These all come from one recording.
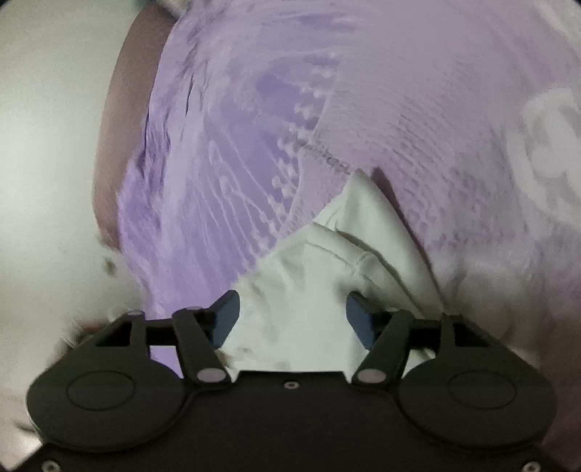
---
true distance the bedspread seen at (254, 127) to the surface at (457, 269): 314 millimeters
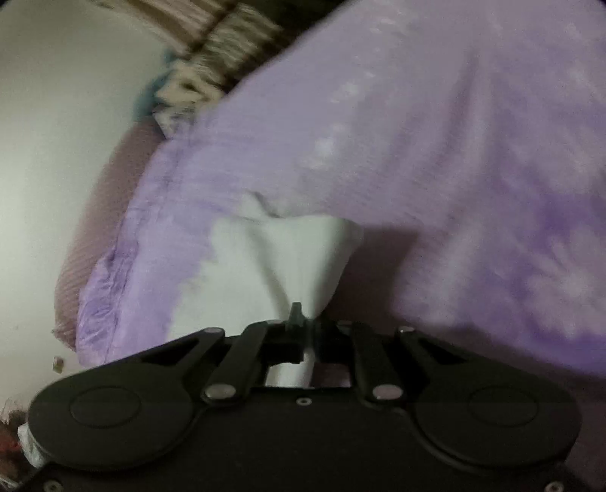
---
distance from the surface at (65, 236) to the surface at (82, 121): 940 millimeters
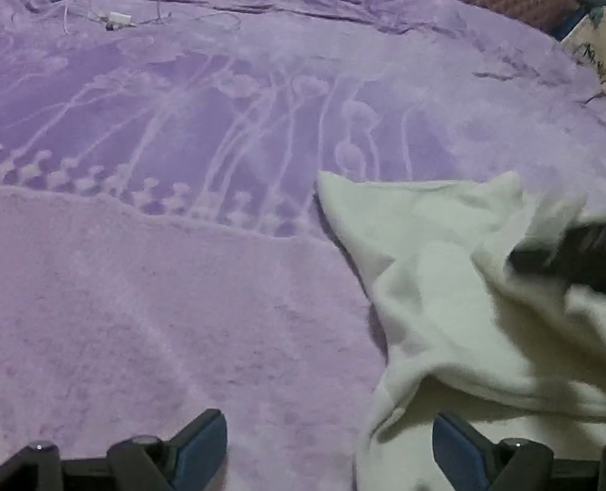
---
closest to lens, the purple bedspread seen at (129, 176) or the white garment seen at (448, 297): the white garment
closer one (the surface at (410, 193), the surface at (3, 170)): the surface at (3, 170)
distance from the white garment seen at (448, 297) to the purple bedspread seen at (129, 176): 230 millimeters
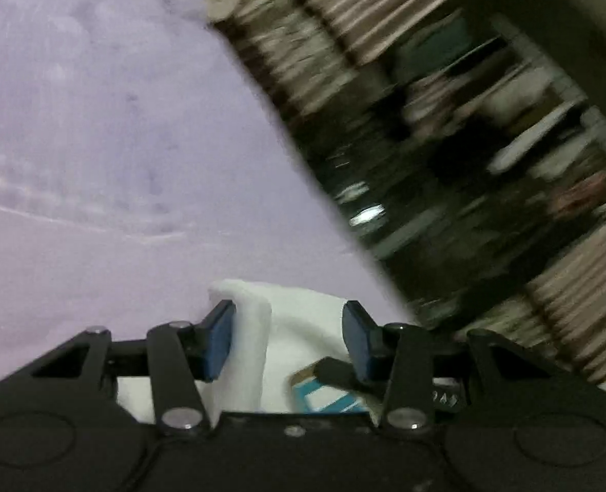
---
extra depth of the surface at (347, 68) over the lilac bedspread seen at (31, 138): 1288 millimeters
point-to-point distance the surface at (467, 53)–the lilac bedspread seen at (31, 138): 2329 millimeters
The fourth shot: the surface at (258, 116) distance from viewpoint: 807 millimeters
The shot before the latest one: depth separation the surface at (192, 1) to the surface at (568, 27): 576 millimeters
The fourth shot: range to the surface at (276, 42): 1563 millimeters
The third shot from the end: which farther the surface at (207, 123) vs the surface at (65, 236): the surface at (65, 236)
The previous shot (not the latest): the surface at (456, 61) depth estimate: 1081 millimeters
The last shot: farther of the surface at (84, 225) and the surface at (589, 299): the surface at (589, 299)
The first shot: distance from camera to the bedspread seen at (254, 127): 345 millimeters
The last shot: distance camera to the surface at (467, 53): 1933 millimeters
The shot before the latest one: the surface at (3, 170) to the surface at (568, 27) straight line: 1981 millimeters
